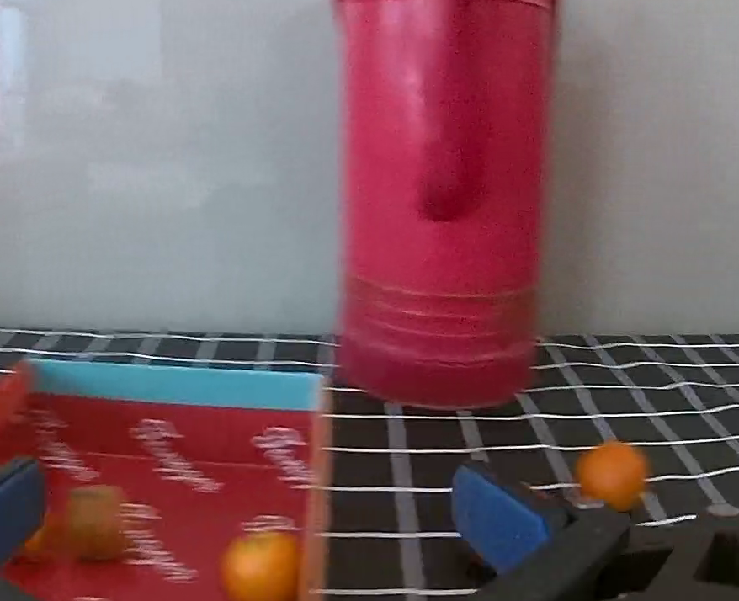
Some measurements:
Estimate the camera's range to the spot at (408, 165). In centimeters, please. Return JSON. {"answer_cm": 35.4}
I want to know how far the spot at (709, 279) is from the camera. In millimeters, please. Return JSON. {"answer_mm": 542}
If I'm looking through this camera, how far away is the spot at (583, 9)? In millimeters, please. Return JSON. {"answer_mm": 471}
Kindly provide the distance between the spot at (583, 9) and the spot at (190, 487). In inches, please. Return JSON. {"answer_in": 18.6}
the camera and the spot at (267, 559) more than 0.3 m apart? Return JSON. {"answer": false}
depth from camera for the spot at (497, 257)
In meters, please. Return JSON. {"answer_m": 0.379}
